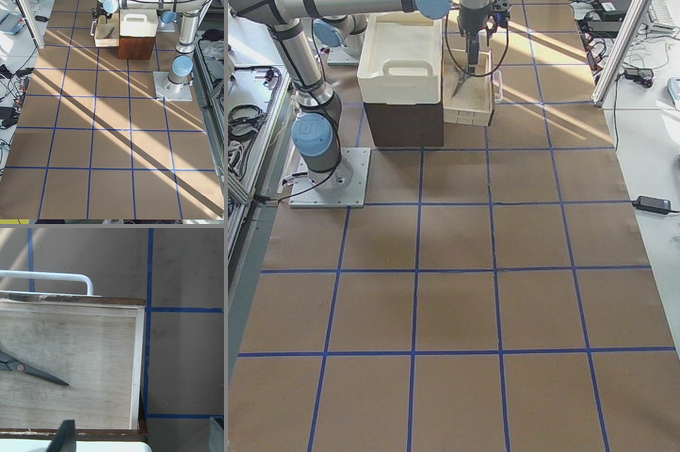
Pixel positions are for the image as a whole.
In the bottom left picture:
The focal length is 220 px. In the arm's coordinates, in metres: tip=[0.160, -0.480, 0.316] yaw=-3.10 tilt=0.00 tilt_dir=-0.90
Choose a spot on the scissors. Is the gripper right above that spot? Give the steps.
Scissors: at (4, 363)
Where the gripper would land: (134, 372)
Gap right in the picture: about -0.205 m
Gap up in the picture: about 0.011 m
Picture right, in the arm's axes = (cos(yaw), sin(yaw)) = (cos(-3.10), sin(-3.10)) = (-0.999, -0.042)
Picture up, in the arm's axes = (-sin(yaw), cos(yaw)) = (0.042, -0.999)
Move = gap right * picture right + gap up * picture up = -0.205 * (-0.999, -0.042) + 0.011 * (0.042, -0.999) = (0.205, -0.002) m
Target = tip + move = (0.160, -0.480) + (0.205, -0.002) = (0.365, -0.482) m
Distance to move = sqrt(0.205^2 + (-0.002)^2) = 0.205 m
Lined up (within 0.02 m)? 0.205 >= 0.02, so no
